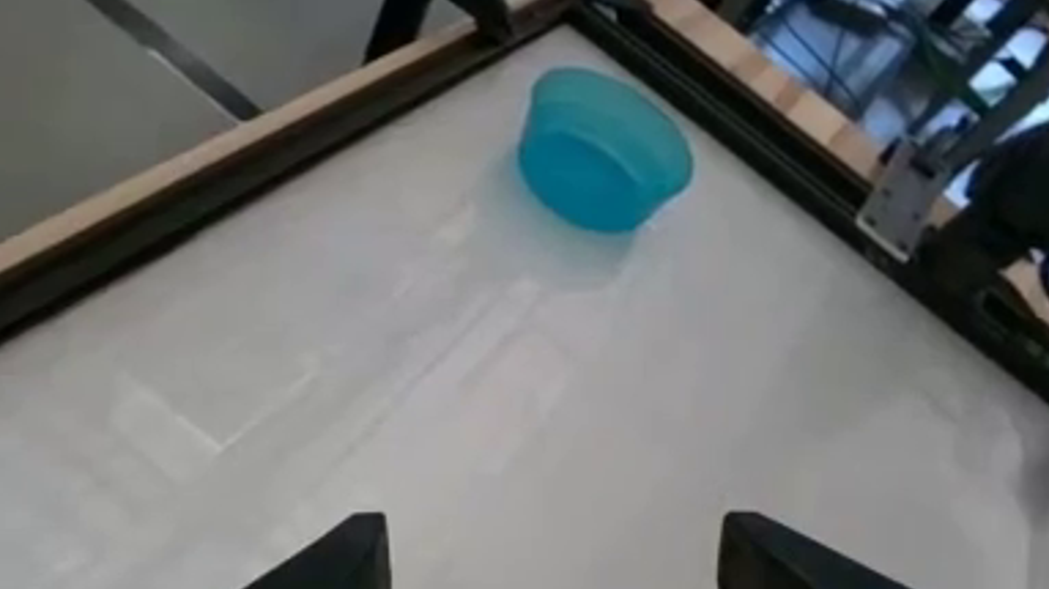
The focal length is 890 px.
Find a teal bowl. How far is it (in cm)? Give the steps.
Position in the image: (606, 149)
Opposite edges: (533, 86), (657, 210)
Span in the image = √((657 - 533)² + (210 - 86)²) = 175 px
Physical span ≈ 11.4 cm
Distance from the camera = focal length · physical span / span in the image = 890 · 11.4 / 175 = 58.0 cm
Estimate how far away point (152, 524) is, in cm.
36.4
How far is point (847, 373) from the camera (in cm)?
62.5
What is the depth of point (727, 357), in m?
0.580
